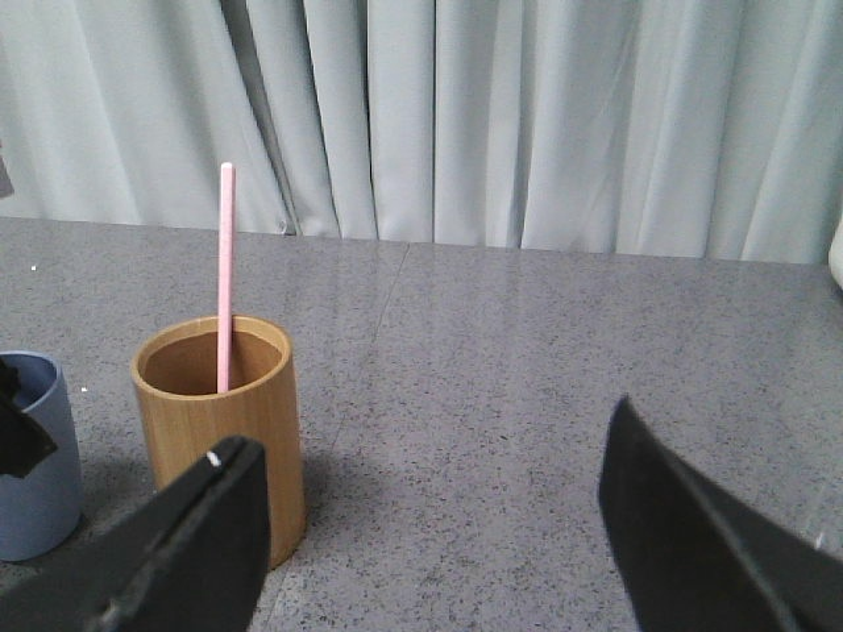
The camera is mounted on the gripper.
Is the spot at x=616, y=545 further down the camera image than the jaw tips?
yes
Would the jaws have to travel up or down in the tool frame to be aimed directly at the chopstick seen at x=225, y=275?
down
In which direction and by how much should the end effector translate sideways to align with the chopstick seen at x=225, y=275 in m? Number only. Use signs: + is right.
-0.112
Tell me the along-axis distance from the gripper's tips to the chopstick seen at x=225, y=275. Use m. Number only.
0.246
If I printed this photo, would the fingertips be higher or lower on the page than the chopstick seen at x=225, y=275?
lower
